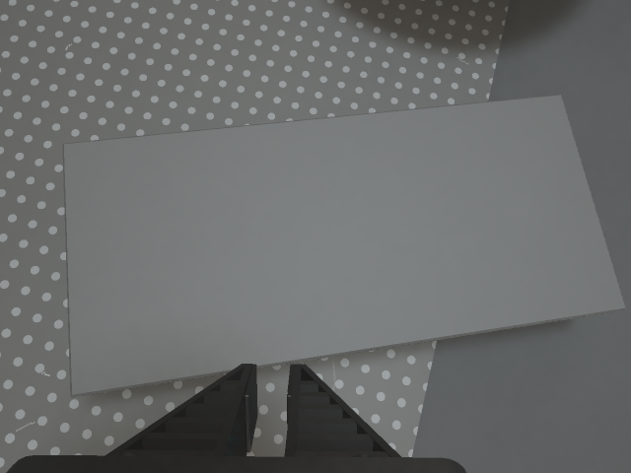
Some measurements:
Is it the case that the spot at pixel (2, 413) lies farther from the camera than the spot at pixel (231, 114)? no
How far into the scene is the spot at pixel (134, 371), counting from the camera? approximately 154 mm
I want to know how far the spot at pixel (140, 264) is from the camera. approximately 163 mm
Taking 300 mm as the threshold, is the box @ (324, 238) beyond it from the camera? no
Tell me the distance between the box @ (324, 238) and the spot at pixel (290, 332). approximately 34 mm
